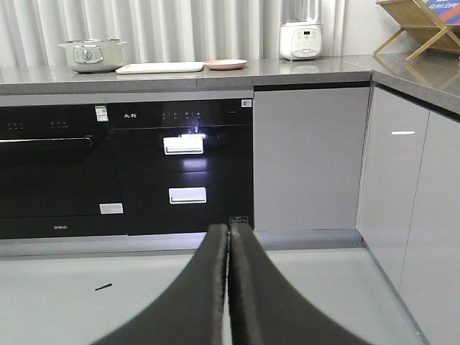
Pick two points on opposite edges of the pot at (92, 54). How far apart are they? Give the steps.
True size ≈ 13.3 cm
Endpoints: (92, 40), (93, 72)
Size in the image = √((93 − 92)² + (72 − 40)²) = 32 px
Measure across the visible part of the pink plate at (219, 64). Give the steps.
True size ≈ 18.6 cm
Endpoints: (205, 64), (244, 64)
Size in the image = 244 − 205 = 39 px
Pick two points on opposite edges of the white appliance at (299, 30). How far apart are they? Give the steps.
True size ≈ 20.0 cm
Endpoints: (280, 30), (322, 30)
Size in the image = 322 − 280 = 42 px
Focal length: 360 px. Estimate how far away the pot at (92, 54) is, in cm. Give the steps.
Depth = focal length × true size / size in the image = 360 × 13.3 / 32 = 149.6 cm
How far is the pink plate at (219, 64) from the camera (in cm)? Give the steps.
Depth = focal length × true size / size in the image = 360 × 18.6 / 39 = 171.7 cm
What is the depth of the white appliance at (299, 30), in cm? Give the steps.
Depth = focal length × true size / size in the image = 360 × 20.0 / 42 = 171.4 cm
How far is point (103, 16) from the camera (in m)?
1.933
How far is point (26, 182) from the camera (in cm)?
153.9
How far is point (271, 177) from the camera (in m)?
1.554
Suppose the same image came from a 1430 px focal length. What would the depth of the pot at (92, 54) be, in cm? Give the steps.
Depth = focal length × true size / size in the image = 1430 × 13.3 / 32 = 594.3 cm
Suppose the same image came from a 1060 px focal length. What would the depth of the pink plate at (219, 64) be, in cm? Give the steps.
Depth = focal length × true size / size in the image = 1060 × 18.6 / 39 = 505.5 cm
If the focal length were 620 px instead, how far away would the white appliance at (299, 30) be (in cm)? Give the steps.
Depth = focal length × true size / size in the image = 620 × 20.0 / 42 = 295.2 cm
